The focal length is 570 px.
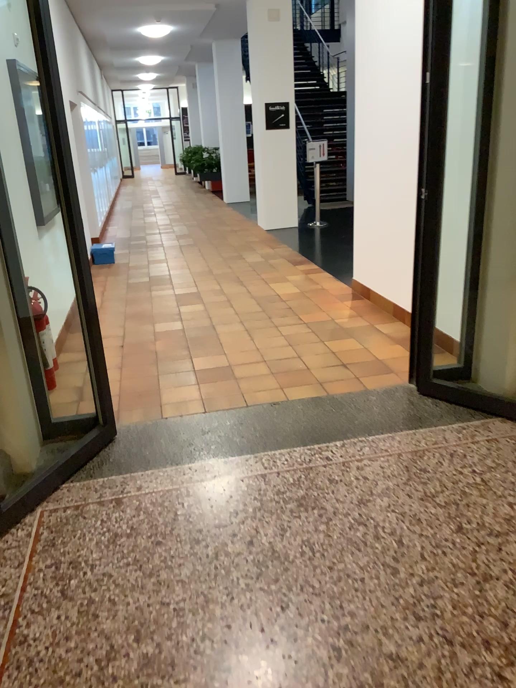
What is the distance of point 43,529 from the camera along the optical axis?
7.80ft

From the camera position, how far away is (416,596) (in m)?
1.94

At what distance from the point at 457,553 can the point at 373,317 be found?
9.32 ft

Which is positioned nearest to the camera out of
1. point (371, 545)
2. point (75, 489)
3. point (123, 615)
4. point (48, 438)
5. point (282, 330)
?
point (123, 615)

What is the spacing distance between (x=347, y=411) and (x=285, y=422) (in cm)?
37

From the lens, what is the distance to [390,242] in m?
4.75

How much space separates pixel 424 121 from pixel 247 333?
220 centimetres

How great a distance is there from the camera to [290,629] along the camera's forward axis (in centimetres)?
184

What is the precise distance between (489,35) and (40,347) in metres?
2.85

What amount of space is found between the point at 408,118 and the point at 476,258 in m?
1.52

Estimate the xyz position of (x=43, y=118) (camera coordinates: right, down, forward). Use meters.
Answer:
(-0.95, -0.97, 2.55)

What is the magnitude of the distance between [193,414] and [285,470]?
2.63 feet

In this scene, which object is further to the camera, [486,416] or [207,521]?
[486,416]

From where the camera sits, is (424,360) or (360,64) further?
(360,64)

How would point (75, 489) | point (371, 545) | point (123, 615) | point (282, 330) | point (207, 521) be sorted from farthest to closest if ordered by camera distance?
point (282, 330), point (75, 489), point (207, 521), point (371, 545), point (123, 615)

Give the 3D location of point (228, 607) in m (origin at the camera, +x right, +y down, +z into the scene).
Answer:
(-0.10, 0.92, 1.94)

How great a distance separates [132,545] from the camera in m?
2.25

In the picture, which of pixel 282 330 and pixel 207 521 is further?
pixel 282 330

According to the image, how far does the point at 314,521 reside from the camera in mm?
2340

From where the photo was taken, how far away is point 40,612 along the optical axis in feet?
6.43

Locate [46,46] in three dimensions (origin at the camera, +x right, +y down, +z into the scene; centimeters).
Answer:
(-90, -124, 244)

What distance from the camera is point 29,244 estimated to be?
4074 millimetres

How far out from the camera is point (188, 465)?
110 inches
